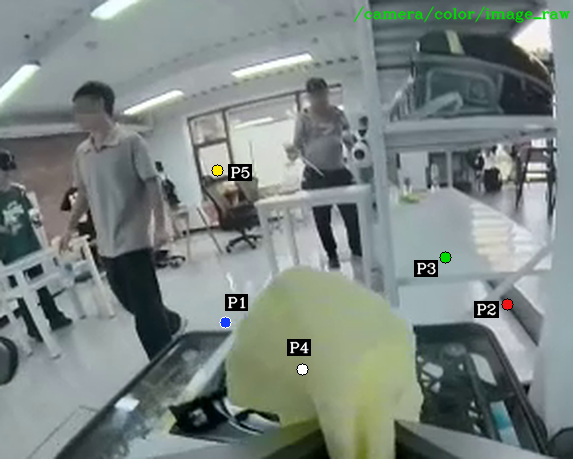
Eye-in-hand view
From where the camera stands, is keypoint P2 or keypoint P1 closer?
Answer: keypoint P2
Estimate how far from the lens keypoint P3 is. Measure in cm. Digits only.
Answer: 89.1
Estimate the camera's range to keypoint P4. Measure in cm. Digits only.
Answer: 9.3
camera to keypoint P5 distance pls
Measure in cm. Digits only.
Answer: 530.0
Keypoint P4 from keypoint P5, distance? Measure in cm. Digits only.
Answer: 544.9
